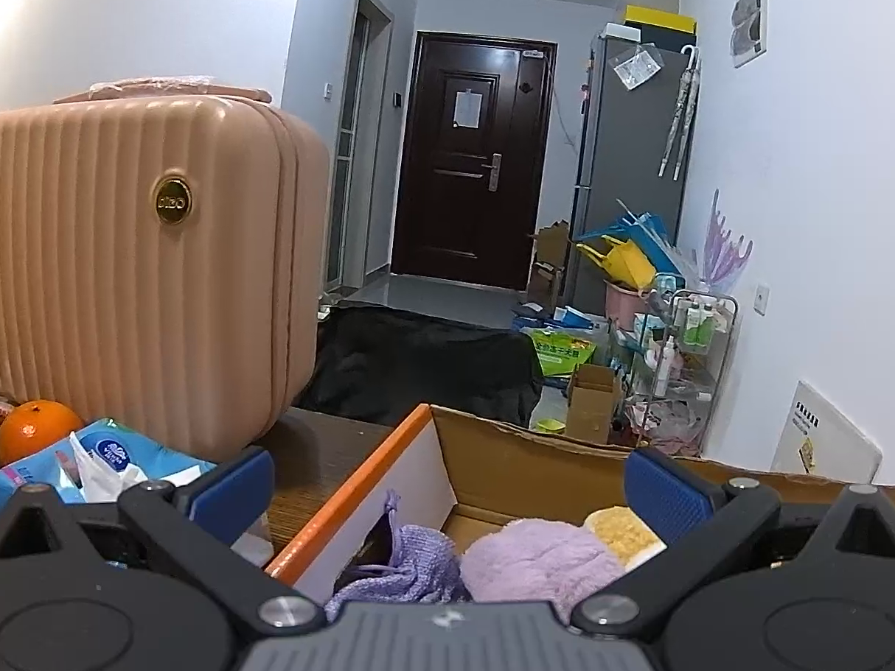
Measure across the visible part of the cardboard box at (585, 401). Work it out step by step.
True size ≈ 18.2 cm
Endpoints: (567, 398), (615, 408)
Size in pixels = √((615 − 567)² + (408 − 398)²) = 49 px
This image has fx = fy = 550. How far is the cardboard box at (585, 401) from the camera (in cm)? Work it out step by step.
Depth = focal length × true size ÷ size in pixels = 550 × 18.2 ÷ 49 = 204.3 cm
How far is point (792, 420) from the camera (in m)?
1.187
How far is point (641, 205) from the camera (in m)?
2.684
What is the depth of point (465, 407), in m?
1.085
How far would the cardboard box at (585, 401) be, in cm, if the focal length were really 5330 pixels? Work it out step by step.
Depth = focal length × true size ÷ size in pixels = 5330 × 18.2 ÷ 49 = 1979.7 cm
